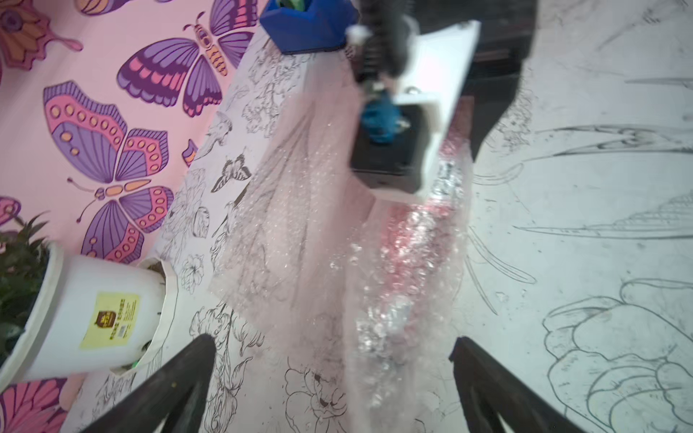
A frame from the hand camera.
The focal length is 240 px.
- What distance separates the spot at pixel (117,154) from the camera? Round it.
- 43 centimeters, roughly.
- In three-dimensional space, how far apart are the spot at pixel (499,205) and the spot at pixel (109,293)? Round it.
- Around 46 centimeters.
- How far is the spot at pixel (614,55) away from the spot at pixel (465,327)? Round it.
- Roughly 23 centimeters in a straight line.
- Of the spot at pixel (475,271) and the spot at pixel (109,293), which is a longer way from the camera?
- The spot at pixel (109,293) is further away.
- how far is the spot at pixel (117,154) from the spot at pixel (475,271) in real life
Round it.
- I get 57 centimeters.
